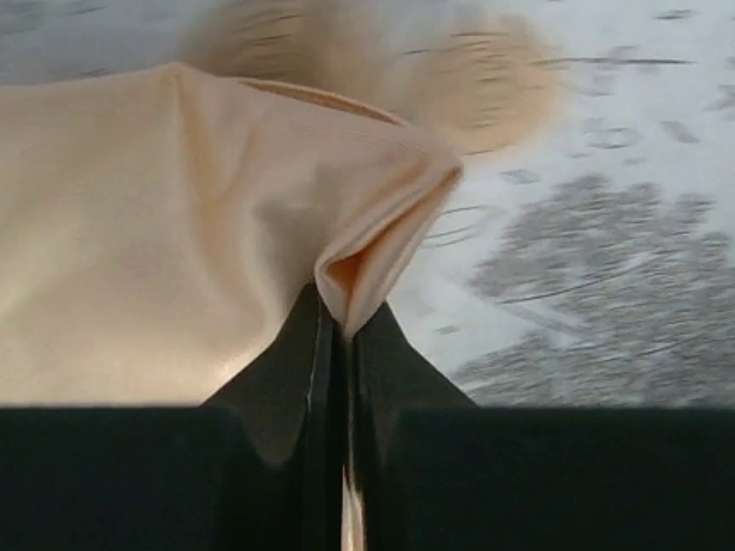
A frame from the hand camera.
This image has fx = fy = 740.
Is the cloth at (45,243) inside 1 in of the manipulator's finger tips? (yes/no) No.
